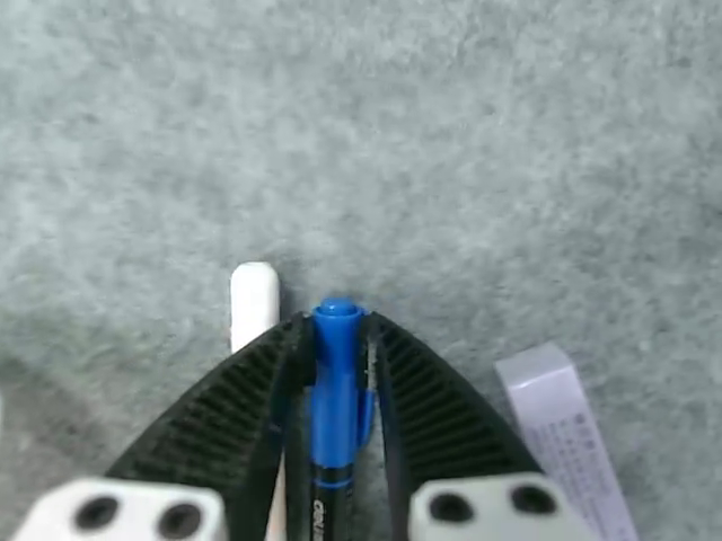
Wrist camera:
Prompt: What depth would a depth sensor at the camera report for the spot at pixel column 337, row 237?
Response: Around 12.1 cm.

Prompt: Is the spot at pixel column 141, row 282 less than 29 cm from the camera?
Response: Yes.

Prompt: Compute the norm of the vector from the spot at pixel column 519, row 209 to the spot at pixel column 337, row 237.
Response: Around 4.3 cm.

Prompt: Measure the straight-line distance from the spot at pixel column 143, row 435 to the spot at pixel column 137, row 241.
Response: Around 5.3 cm.

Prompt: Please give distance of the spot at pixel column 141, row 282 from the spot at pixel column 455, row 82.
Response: Around 8.9 cm.

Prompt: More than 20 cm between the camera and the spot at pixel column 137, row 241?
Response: No.

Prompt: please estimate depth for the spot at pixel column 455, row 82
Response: Around 11.3 cm.

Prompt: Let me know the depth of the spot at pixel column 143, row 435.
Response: Around 9.1 cm.

